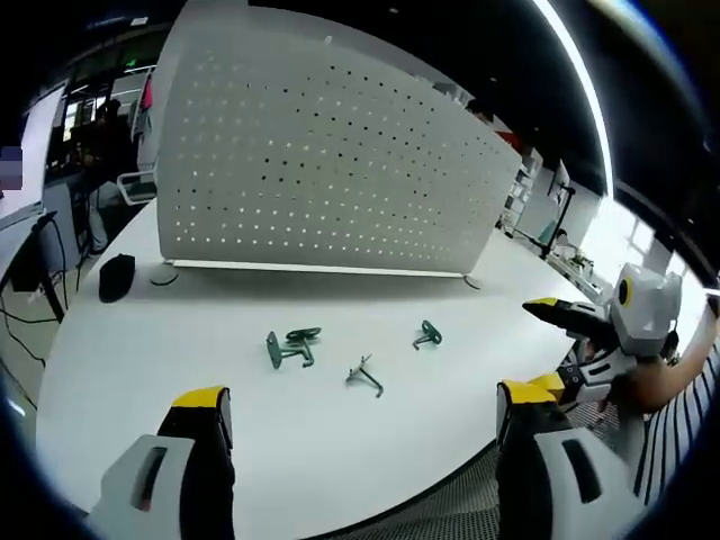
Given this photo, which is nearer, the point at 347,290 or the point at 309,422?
the point at 309,422

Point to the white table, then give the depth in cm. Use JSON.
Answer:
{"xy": [225, 338], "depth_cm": 24.1}

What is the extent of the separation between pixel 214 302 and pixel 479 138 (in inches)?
21.65

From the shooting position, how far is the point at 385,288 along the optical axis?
44.4cm

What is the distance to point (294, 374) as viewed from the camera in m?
0.24

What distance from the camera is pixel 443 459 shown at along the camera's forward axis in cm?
18.5

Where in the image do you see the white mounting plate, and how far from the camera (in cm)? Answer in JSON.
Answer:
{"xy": [326, 169], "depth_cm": 32.5}

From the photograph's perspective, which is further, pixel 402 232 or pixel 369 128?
pixel 402 232

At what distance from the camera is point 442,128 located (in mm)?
344

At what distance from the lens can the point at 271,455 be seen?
0.15 m

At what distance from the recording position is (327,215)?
371 mm

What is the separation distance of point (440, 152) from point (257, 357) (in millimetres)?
429

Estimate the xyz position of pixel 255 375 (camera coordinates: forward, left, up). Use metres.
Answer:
(0.218, 0.112, -0.103)

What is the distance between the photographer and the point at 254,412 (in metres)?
0.18

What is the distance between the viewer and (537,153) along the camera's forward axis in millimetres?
3272

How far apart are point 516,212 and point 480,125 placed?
4270 mm

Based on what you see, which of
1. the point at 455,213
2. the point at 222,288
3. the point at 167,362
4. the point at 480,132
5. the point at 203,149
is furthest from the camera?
the point at 455,213

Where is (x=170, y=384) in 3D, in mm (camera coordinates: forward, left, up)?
(163, 193, -108)

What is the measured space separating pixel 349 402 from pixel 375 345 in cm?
9.7
